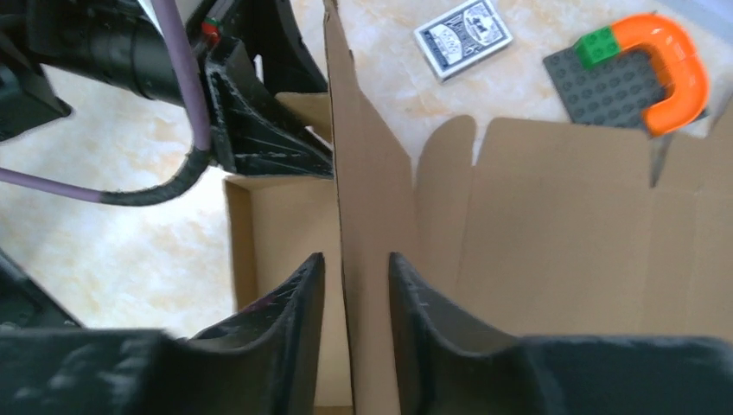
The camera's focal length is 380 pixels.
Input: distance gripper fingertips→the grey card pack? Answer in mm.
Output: About 358 mm.
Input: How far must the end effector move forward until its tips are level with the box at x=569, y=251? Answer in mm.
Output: Around 140 mm to go.
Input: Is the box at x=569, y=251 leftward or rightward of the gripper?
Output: Right, as far as I can tell.
